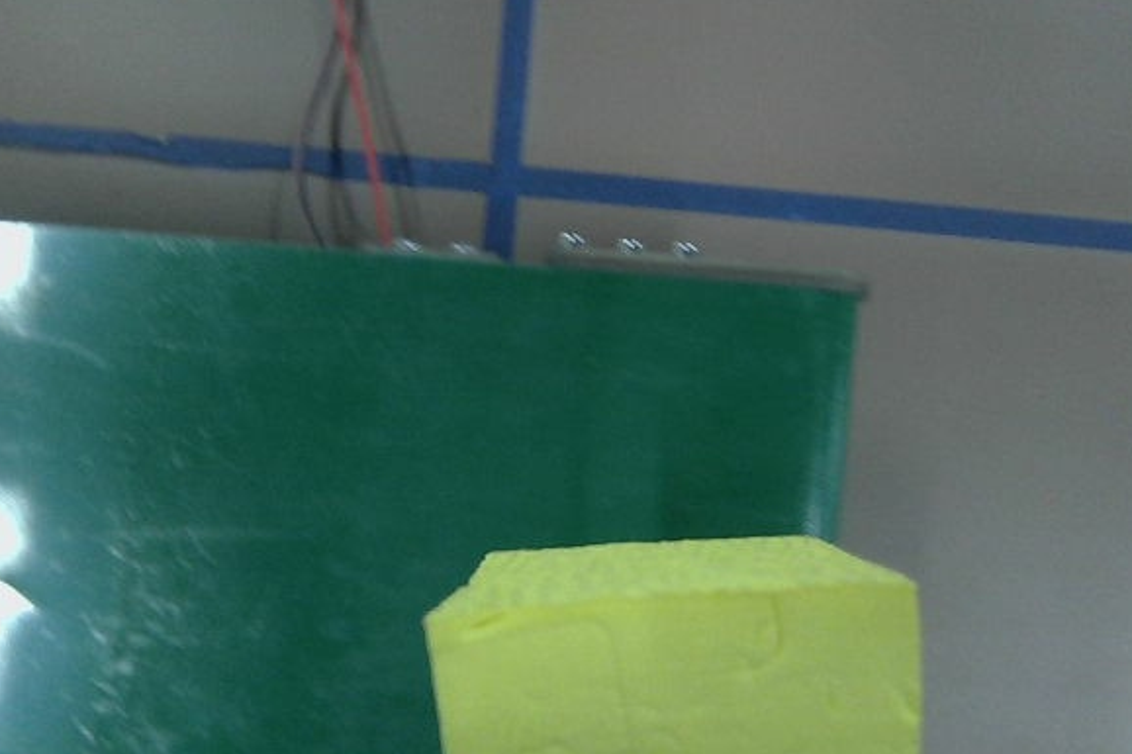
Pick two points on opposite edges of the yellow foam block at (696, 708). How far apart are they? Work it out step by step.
Real size ≈ 6.3 cm
Edges: (439, 708), (919, 708)
Size in the image = 919 - 439 = 480 px
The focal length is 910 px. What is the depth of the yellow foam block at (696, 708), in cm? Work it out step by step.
Depth = focal length · real size / size in the image = 910 · 6.3 / 480 = 11.9 cm
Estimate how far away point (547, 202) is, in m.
0.289
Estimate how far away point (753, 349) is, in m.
0.222
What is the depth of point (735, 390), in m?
0.222
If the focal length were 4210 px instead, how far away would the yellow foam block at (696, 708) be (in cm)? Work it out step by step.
Depth = focal length · real size / size in the image = 4210 · 6.3 / 480 = 55.3 cm
